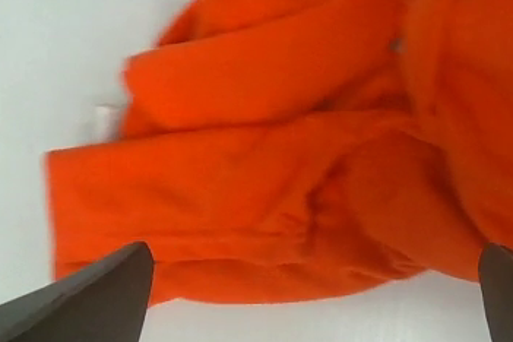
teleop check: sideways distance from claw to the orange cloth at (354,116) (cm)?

2.0 centimetres to the right, roughly.

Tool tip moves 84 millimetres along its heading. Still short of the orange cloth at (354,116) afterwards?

yes

